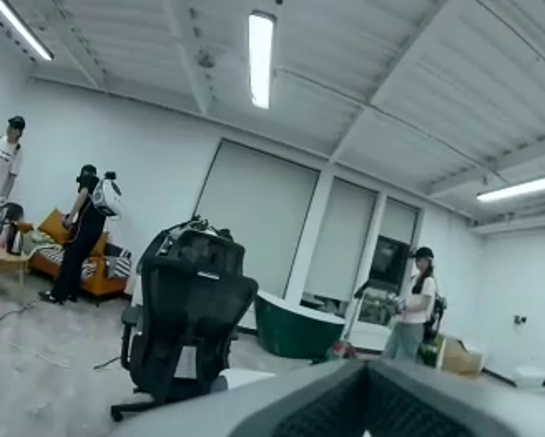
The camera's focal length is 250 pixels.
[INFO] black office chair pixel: (x=186, y=308)
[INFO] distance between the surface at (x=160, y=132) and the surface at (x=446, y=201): 4.4 metres
